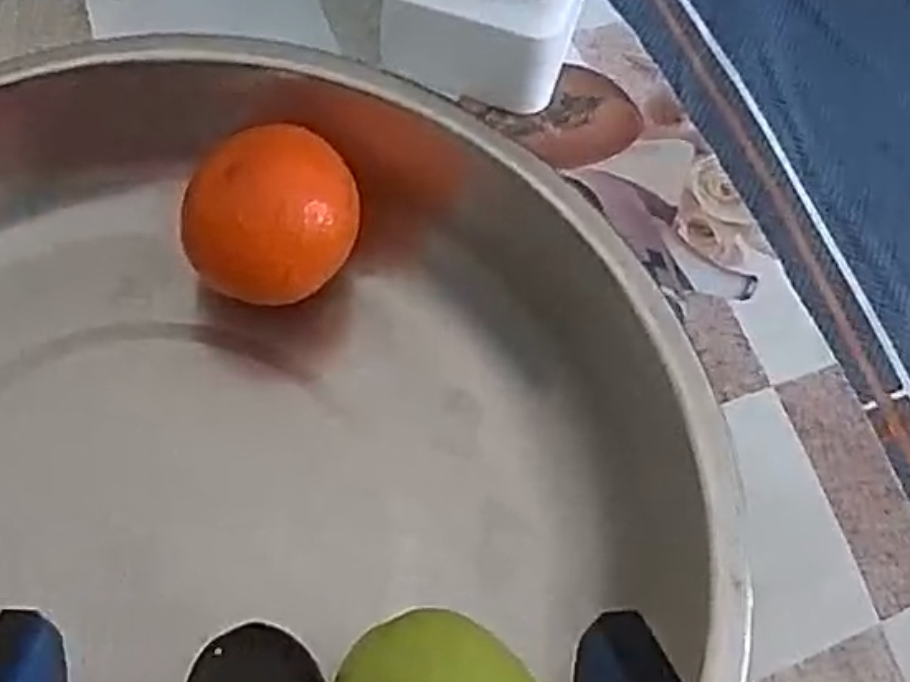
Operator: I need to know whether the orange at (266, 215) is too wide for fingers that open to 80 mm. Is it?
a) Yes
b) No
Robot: b)
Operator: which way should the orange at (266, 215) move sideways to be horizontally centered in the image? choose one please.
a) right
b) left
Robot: a)
